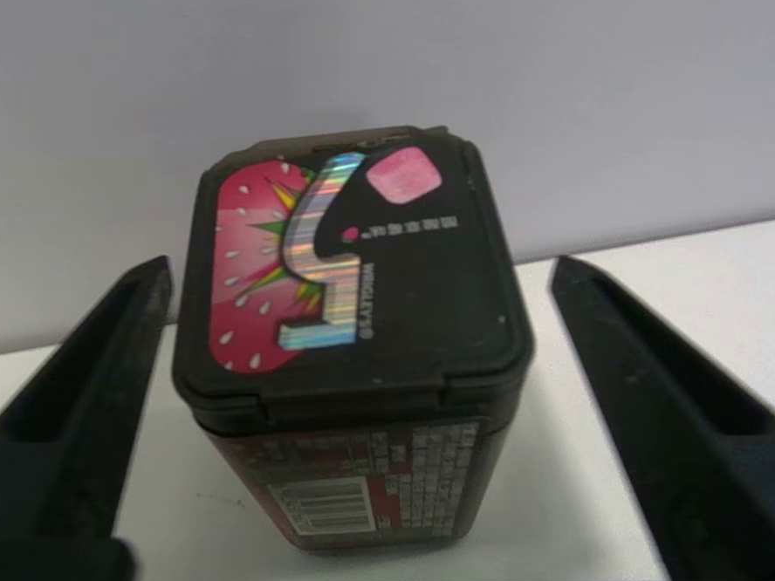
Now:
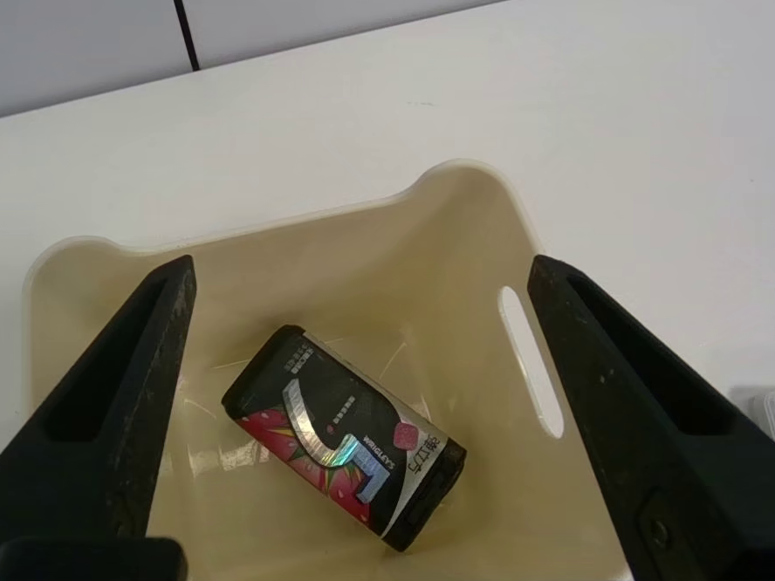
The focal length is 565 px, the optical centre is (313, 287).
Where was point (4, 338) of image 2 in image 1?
out of view
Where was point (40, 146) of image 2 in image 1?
out of view
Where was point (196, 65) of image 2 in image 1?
out of view
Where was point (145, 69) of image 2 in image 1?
out of view
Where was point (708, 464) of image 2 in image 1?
on the gripper
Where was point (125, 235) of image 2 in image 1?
out of view
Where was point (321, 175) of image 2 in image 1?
out of view
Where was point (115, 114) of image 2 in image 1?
out of view
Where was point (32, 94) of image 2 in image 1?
out of view
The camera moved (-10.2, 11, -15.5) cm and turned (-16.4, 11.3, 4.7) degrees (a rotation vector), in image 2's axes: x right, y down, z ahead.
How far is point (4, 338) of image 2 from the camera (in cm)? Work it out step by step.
Same point in image 1: out of view, so can't triangulate
Estimated depth ≈ 25.3 cm
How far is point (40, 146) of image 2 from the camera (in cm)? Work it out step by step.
Same point in image 1: out of view, so can't triangulate
Estimated depth ≈ 28.6 cm
